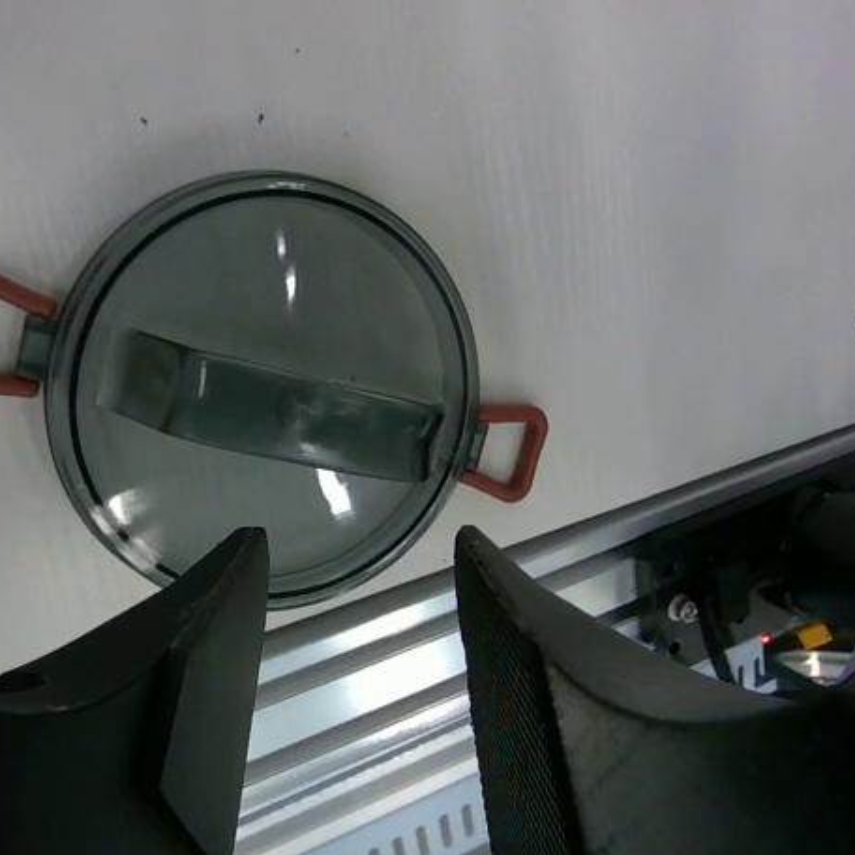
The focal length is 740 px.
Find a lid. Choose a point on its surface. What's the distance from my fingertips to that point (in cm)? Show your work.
Where the fingertips would meet: at (355, 545), depth ≈ 14.9 cm
Lid: at (297, 295), depth ≈ 23.4 cm
Forward = object depth - fingertip depth = 23.4 - 14.9 = 8.5 cm
Right of the fingertips ≈ -1.8 cm
Down from the fingertips ≈ -6.9 cm
Total distance = √(forward² + right² + down²) = √(8.5² + (-1.8)² + (-6.9)²) = 11.1 cm
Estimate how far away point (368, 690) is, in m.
0.289
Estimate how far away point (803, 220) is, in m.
0.320
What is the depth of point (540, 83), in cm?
25.9
